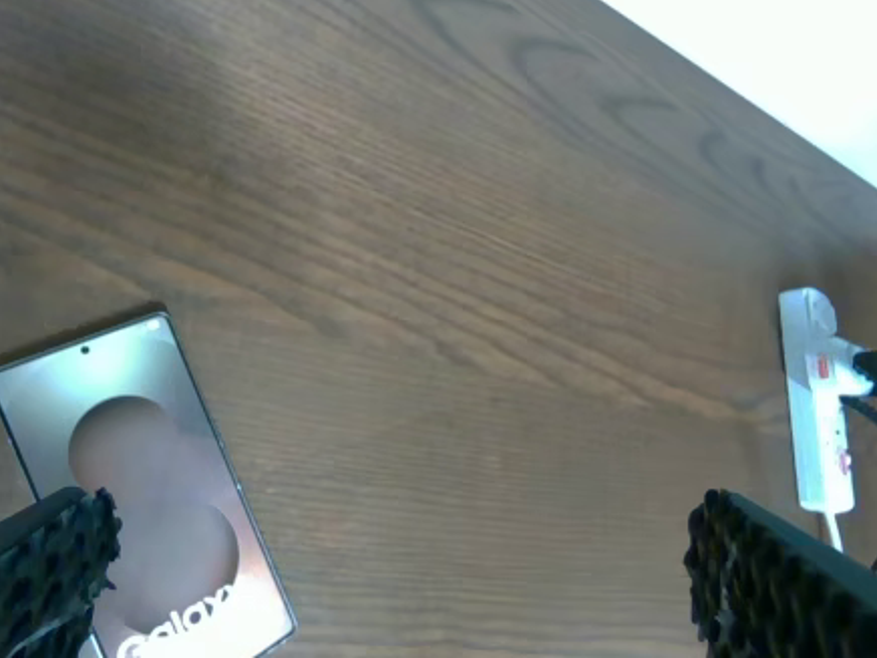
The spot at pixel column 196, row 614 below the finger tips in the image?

yes

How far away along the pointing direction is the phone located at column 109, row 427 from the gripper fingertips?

153 millimetres

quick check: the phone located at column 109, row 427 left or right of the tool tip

left

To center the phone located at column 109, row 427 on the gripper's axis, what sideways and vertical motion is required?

left 125 millimetres, down 100 millimetres

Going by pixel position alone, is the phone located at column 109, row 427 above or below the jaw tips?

above

